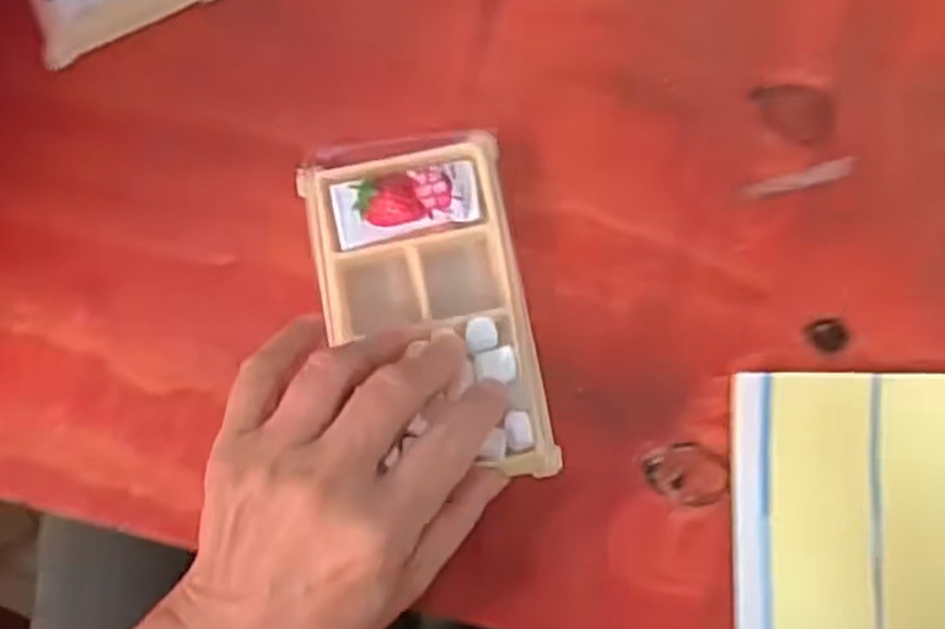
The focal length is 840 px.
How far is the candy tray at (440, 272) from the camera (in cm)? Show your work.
Edges: (438, 136), (510, 477)
True span ≈ 13.7 cm
Span in the image = √((510 − 438)² + (477 − 136)²) = 349 px
Depth = focal length × true span / span in the image = 840 × 13.7 / 349 = 33.0 cm
